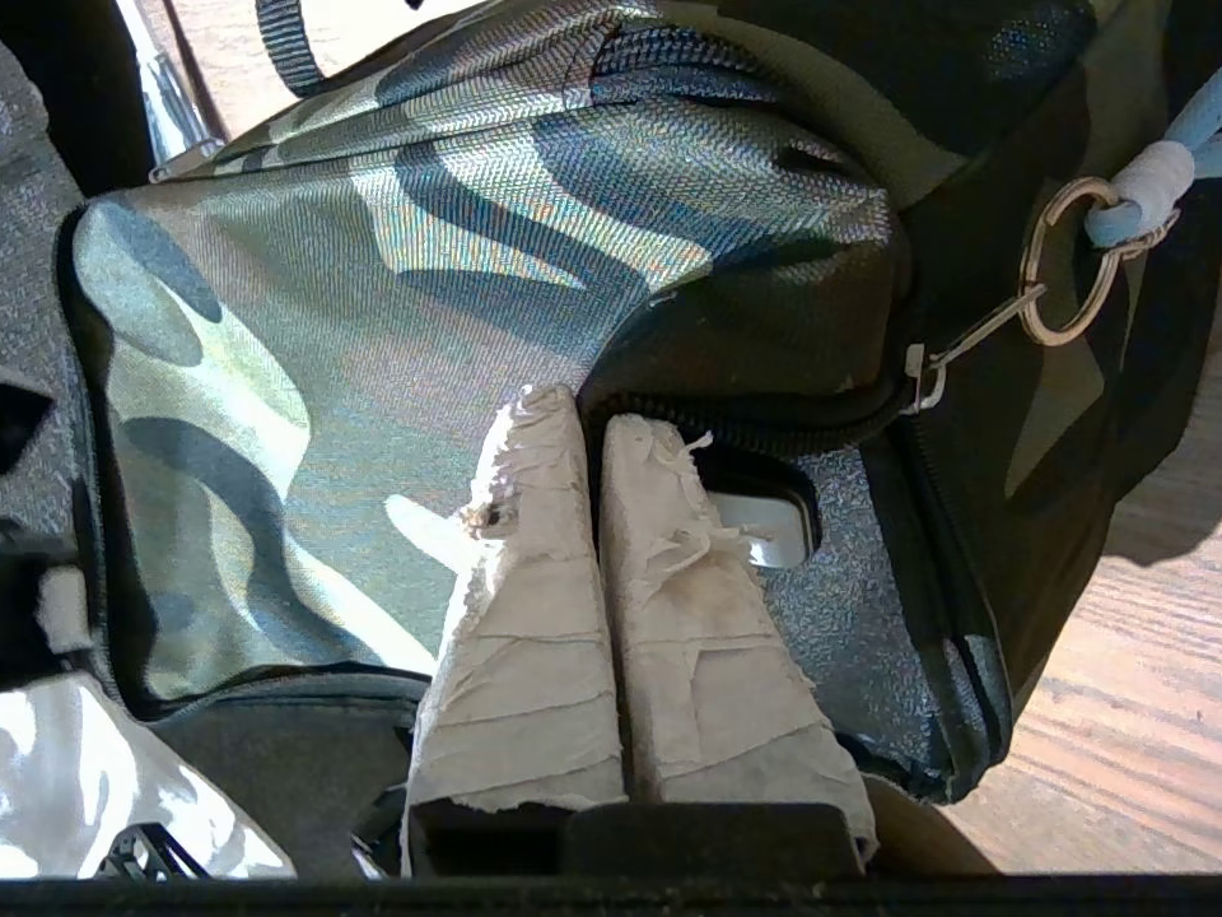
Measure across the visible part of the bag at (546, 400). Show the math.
Actual span: about 35.2 cm
Edge pixels: (93, 400), (1189, 400)
Span in pixels = 1189 - 93 = 1096 px
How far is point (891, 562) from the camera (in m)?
0.182
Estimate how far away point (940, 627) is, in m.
0.190
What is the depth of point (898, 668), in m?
0.199
